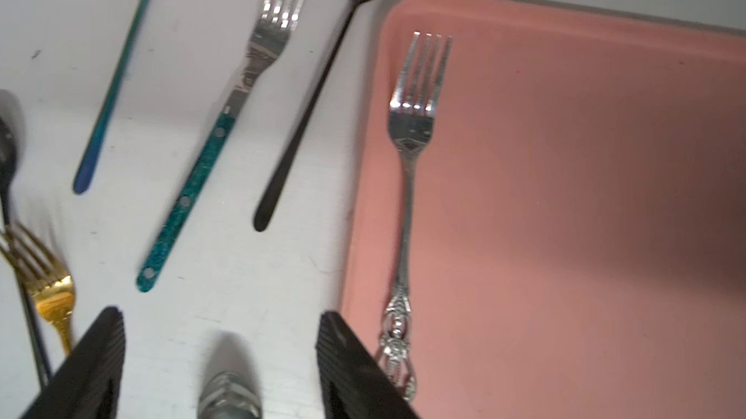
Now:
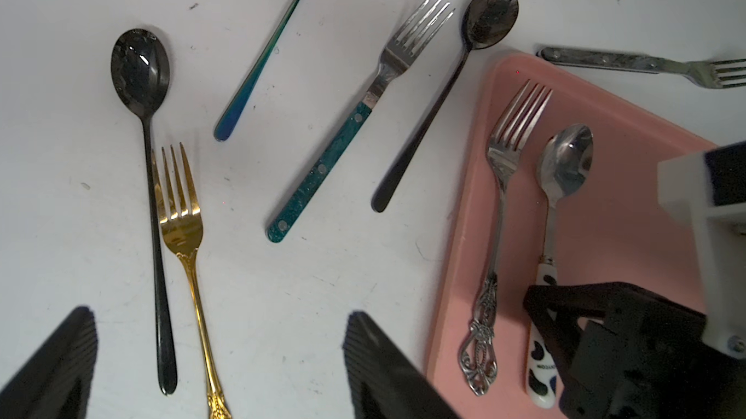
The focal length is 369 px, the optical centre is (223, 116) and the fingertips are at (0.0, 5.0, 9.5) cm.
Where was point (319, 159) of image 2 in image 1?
[182, 191]
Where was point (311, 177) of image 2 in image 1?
[175, 213]
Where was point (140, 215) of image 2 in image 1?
[13, 290]
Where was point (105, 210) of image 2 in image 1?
out of view
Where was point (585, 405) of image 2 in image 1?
out of view
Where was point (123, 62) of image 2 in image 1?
out of view
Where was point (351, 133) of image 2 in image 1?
[213, 152]
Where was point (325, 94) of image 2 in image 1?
[189, 110]
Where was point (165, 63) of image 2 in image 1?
[3, 133]
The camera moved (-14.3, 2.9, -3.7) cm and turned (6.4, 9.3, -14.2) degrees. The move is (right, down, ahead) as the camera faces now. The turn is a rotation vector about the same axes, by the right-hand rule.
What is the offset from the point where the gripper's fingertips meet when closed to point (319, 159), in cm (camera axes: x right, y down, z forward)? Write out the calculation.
Match in image 1: (182, 191)
Lens distortion: small
Corrected for the turn = (182, 191) rotated by (-6.4, -9.3, 14.2) degrees = (94, 217)
Parallax in x = 94 − 319 = -225 px
Pixels from centre = 94 − 223 = -129 px
Depth = (focal length × move right − pixels from centre × move ahead) / parallax = (369 × (-14.3) − (-129) × (-3.7)) / (-225) = (-5276.7 − 477.3) / (-225) = -5754 / (-225) = 25.6 cm
Right of the camera ≈ 6.7 cm
Down from the camera ≈ 2.8 cm
From the fingertips = (right, down, depth) − fingertips = (6.7, 2.8, 25.6) − (0.0, 5.0, 9.5) = (6.7, -2.2, 16.1) cm
Between the fingers? no
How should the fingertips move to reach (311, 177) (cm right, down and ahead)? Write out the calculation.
Match in image 1: (175, 213)
Lens distortion: small
Corrected for the turn = (175, 213) rotated by (-6.4, -9.3, 14.2) degrees = (80, 239)
Parallax in x = 80 − 311 = -231 px
Pixels from centre = 80 − 223 = -143 px
Depth = (focal length × move right − pixels from centre × move ahead) / parallax = (369 × (-14.3) − (-143) × (-3.7)) / (-231) = (-5276.7 − 529.1) / (-231) = -5805.8 / (-231) = 25.1 cm
Right of the camera ≈ 6.0 cm
Down from the camera ≈ 3.9 cm
From the fingertips = (right, down, depth) − fingertips = (6.0, 3.9, 25.1) − (0.0, 5.0, 9.5) = (6.0, -1.1, 15.6) cm
Between the fingers? no
